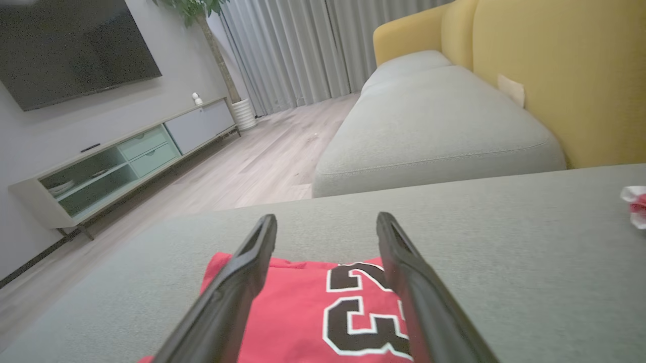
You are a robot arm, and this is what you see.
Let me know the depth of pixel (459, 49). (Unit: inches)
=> Roughly 54.0 inches.
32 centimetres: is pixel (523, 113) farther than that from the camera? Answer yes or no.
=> Yes.
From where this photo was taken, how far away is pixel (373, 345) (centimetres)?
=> Roughly 15.8 centimetres.
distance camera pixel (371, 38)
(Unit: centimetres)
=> Roughly 318.2 centimetres.
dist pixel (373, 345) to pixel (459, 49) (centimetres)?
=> Roughly 170.6 centimetres.
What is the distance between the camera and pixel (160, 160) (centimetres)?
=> Roughly 211.1 centimetres.
